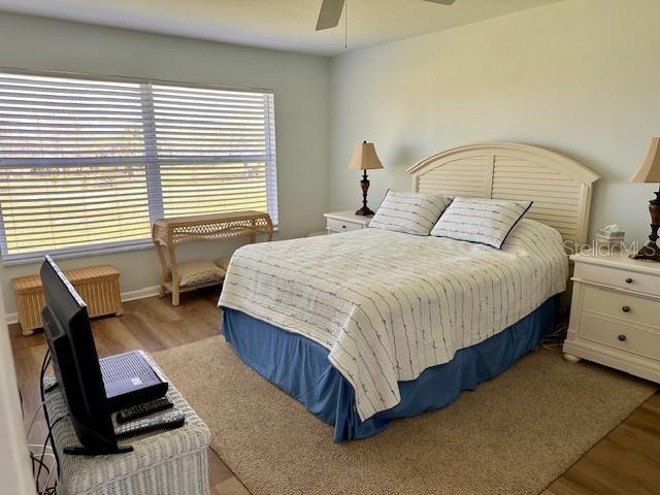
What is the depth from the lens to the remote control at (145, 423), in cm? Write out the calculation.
Edge pixels: (115, 434), (185, 416)
Actual span parallel to the image plane ≈ 22.9 cm
Span in the image = √((185 − 115)² + (434 − 416)²) = 72 px
Focal length ≈ 450 px
Depth = focal length × actual span / span in the image = 450 × 22.9 / 72 = 143.1 cm
